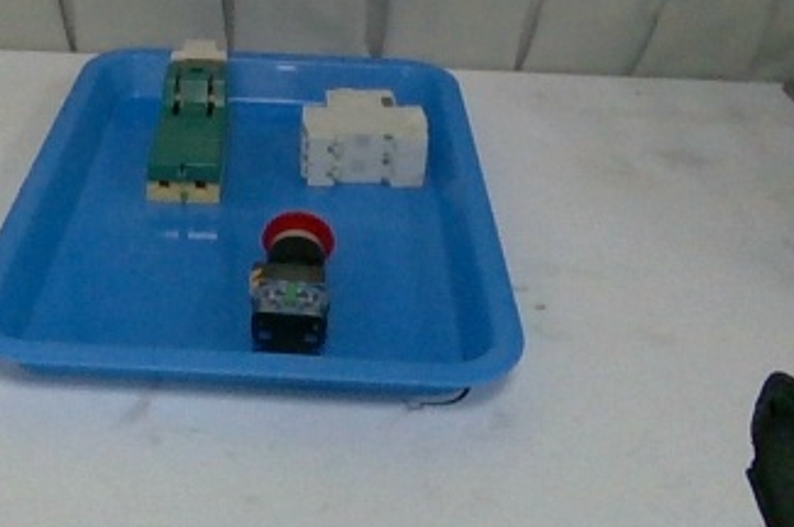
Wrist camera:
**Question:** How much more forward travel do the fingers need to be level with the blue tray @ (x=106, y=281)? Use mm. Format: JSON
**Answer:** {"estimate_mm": 349}

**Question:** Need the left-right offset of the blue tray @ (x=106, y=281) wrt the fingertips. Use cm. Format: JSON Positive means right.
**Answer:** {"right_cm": -8.9}

